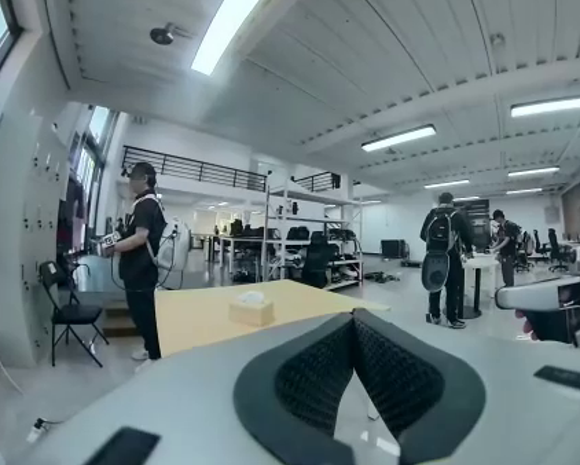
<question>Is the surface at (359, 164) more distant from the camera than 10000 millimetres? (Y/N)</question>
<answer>N</answer>
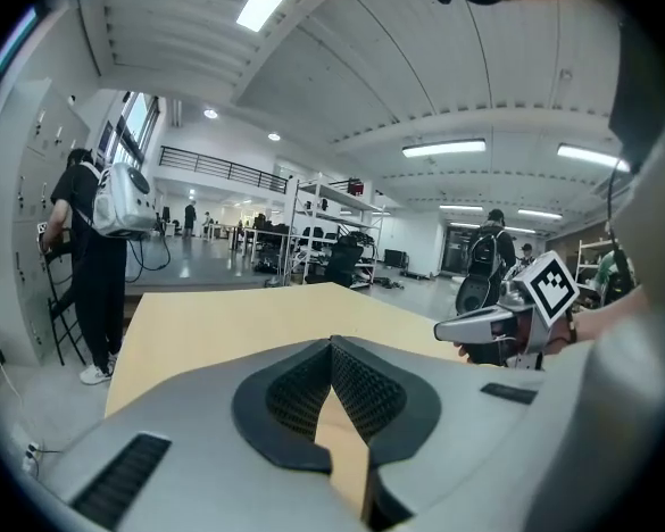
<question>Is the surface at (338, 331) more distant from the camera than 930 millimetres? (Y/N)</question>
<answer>N</answer>
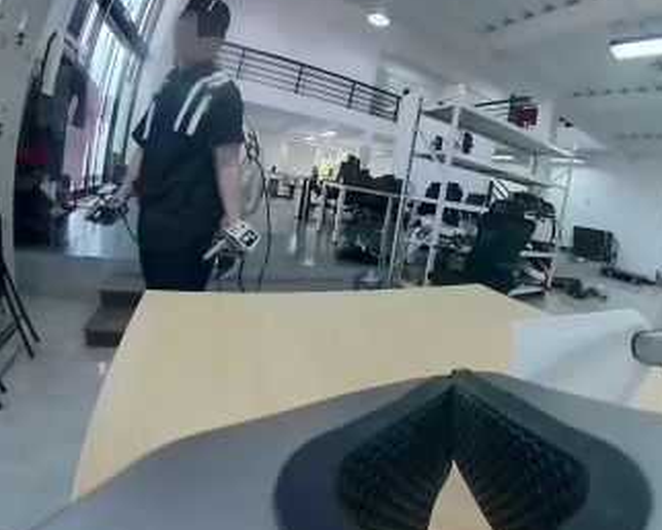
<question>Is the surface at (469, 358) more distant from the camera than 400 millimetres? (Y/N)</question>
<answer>Y</answer>
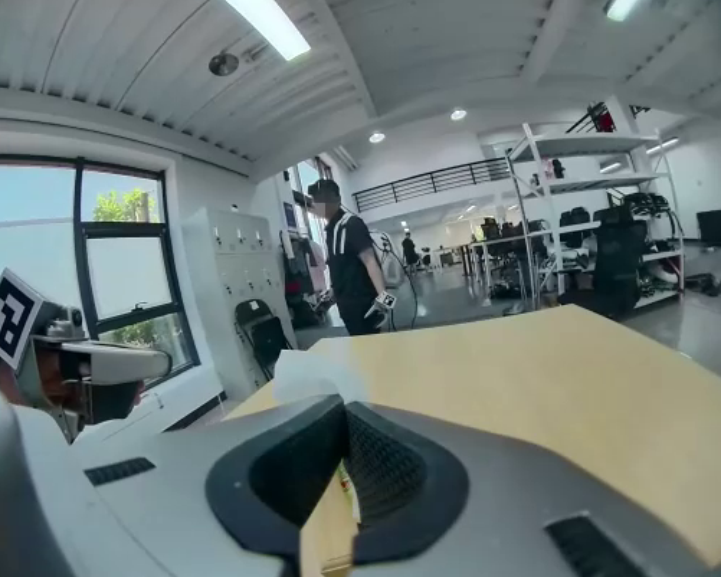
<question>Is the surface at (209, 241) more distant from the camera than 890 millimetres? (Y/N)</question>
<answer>Y</answer>
